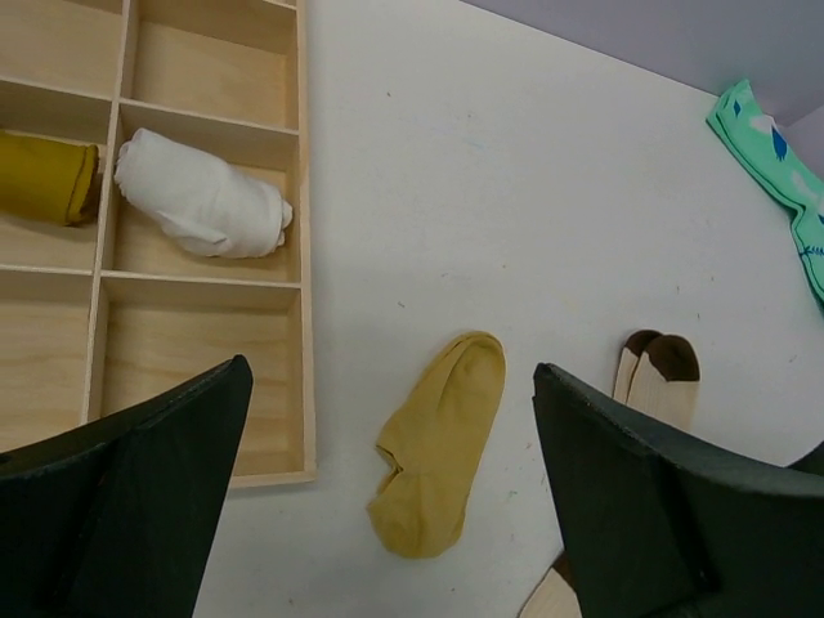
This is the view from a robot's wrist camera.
1. If the aim is to nudge the mustard roll @ (44, 177) so it ends up nearer the mustard sock @ (438, 443), should the gripper contact the mustard roll @ (44, 177) on its right or left side from the camera's perspective? Format: JSON
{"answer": "left"}
2. If you crop this photo a little at a time from the bottom edge, which of the white roll @ (204, 200) or the mustard sock @ (438, 443) gets cut off first? Format: JSON
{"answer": "the mustard sock"}
3. To make space for a caption beside the mustard sock @ (438, 443), away from the white roll @ (204, 200), should the image be padded on the right or left edge? Format: JSON
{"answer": "right"}
4. In a horizontally flipped copy of this photo, which side would the white roll @ (204, 200) be on compared with the mustard roll @ (44, 177), left or right? Format: JSON
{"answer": "left"}
